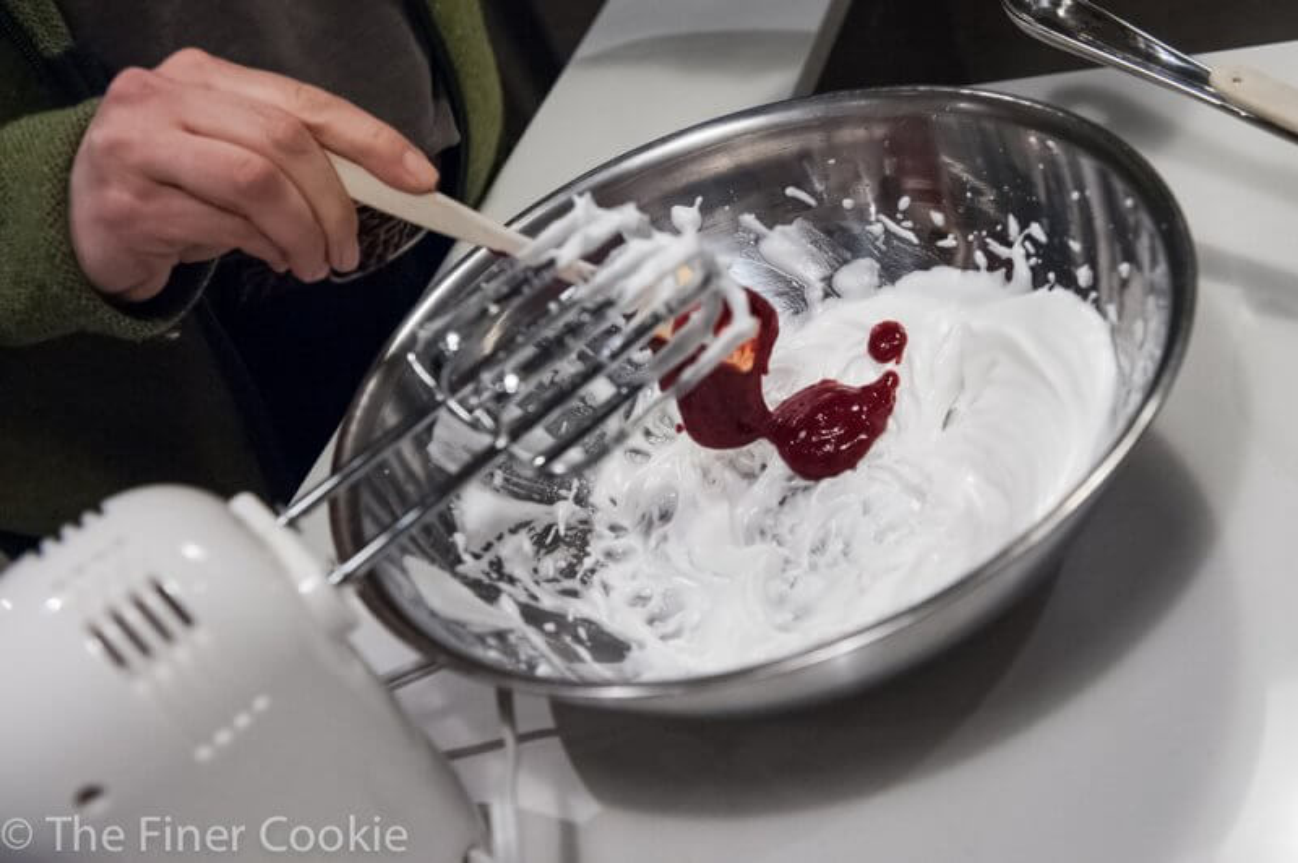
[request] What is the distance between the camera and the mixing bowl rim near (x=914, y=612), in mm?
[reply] 513 mm
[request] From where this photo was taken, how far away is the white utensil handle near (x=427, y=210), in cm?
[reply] 59.8 cm
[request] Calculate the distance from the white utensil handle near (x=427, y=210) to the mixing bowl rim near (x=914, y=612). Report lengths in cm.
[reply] 19.9 cm
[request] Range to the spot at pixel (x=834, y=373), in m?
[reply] 0.673 m
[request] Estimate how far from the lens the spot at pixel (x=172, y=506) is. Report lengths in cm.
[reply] 48.0 cm
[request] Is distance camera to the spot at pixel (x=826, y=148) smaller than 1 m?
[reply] Yes
